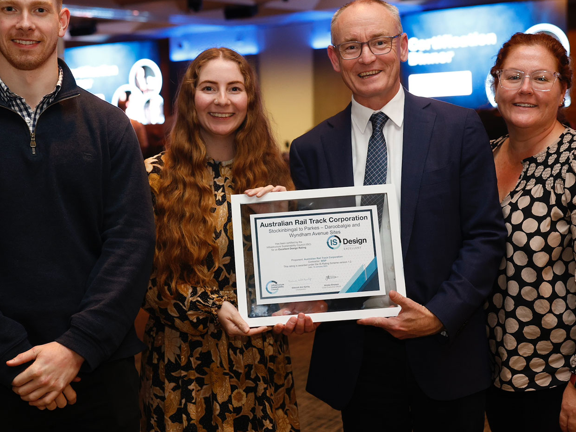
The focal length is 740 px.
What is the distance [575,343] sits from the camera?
2017 mm

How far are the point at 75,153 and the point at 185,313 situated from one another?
1.82 ft

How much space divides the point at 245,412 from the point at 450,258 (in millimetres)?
752

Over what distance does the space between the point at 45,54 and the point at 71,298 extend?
608mm

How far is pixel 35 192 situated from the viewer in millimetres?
1781

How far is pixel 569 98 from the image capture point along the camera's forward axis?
7.25ft

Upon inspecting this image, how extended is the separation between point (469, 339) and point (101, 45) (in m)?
10.9

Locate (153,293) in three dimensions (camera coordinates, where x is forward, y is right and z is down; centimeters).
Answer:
(213, -39, 23)

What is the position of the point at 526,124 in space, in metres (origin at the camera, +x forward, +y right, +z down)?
(2.11, 0.68, -0.26)

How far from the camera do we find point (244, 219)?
204cm

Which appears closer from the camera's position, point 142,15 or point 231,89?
point 231,89

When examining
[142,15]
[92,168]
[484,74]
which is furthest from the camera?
[142,15]

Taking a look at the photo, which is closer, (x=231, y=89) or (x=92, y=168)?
(x=92, y=168)

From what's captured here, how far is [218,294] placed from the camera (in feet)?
6.85

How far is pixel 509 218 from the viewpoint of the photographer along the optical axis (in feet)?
6.78

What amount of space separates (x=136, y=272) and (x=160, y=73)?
9595 mm

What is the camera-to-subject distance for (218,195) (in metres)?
2.17

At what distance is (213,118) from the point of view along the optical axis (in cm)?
216

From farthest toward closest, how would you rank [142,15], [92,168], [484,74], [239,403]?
1. [142,15]
2. [484,74]
3. [239,403]
4. [92,168]

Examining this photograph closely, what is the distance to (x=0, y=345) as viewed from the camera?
1716 millimetres

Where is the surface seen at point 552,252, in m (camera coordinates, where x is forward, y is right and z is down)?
(2.01, 0.72, 0.10)

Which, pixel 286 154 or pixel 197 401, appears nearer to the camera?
pixel 197 401

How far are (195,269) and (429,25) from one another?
29.2ft
